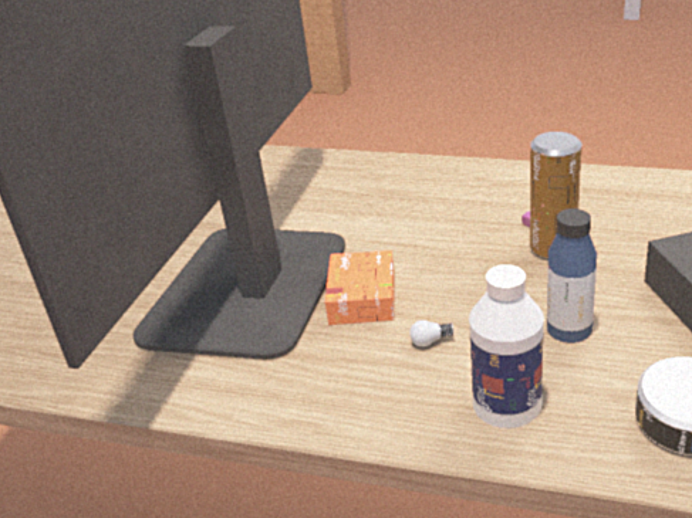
depth of point 323,117: 2.90 metres.
depth of the can near 552,185: 0.79 metres.
depth of point 196,302: 0.84 metres.
depth of the bottle near 506,351: 0.60 metres.
depth of point 370,278: 0.80 metres.
depth of point 536,490: 0.60 metres.
point 50,81 camera distance: 0.53 metres.
more distant of point 685,310 / point 687,220: Point 687,220.
